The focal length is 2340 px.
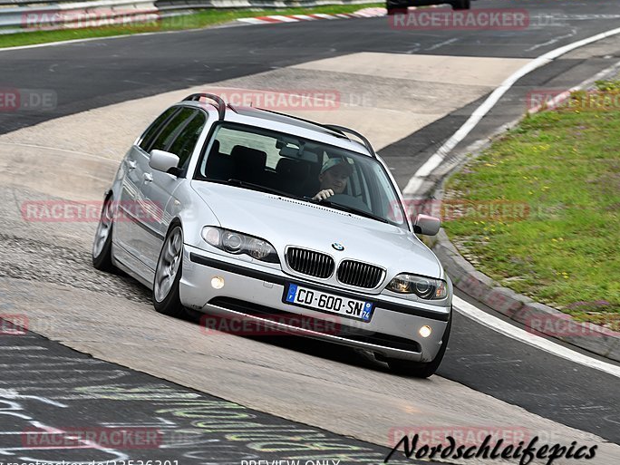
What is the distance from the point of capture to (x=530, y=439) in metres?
12.6

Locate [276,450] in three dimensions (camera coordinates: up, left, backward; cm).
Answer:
(-98, 15, -1045)

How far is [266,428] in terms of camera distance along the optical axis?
11.2 metres

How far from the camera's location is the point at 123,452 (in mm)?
9876

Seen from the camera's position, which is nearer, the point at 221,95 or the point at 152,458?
the point at 152,458

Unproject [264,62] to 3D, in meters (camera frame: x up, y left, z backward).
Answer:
(3.64, 0.98, -50.28)

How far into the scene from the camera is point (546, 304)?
21.5m

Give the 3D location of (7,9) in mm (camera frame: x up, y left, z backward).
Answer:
(5374, 7286, -56380)

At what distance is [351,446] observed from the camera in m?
11.0

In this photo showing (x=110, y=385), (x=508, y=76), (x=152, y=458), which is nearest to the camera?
(x=152, y=458)

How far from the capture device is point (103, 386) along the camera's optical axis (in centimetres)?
1186

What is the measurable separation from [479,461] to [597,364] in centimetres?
746

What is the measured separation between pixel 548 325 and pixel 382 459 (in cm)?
1011

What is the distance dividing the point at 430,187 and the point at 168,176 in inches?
544

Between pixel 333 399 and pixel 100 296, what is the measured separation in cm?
459

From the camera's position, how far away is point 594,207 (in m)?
28.4

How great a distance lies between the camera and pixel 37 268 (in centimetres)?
1823

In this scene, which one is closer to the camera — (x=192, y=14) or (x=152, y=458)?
(x=152, y=458)

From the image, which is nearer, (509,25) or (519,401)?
(519,401)

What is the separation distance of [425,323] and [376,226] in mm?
1595

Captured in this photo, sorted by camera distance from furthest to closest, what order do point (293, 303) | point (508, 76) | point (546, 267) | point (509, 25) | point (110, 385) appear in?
1. point (509, 25)
2. point (508, 76)
3. point (546, 267)
4. point (293, 303)
5. point (110, 385)

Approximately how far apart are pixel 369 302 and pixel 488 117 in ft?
87.9

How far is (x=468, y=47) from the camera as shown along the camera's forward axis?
59038 millimetres
